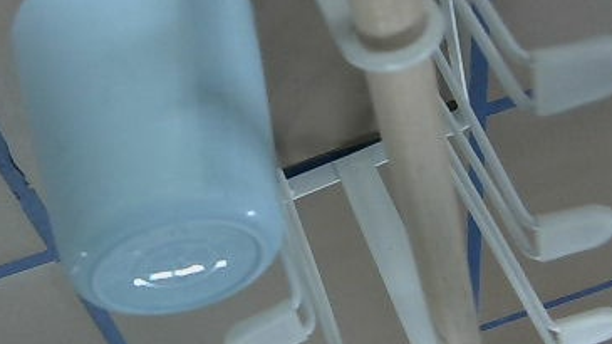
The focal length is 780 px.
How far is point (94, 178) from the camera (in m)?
0.180
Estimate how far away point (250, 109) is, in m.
0.201
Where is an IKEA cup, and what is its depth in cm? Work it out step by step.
Pixel: (136, 41)
Opposite edges: (35, 149), (268, 107)
Apparent size = sqrt((268 - 35)^2 + (149 - 107)^2) = 237 px
Actual size: about 6.1 cm
Depth = focal length * actual size / apparent size = 780 * 6.1 / 237 = 20.1 cm
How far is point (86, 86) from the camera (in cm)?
18.7
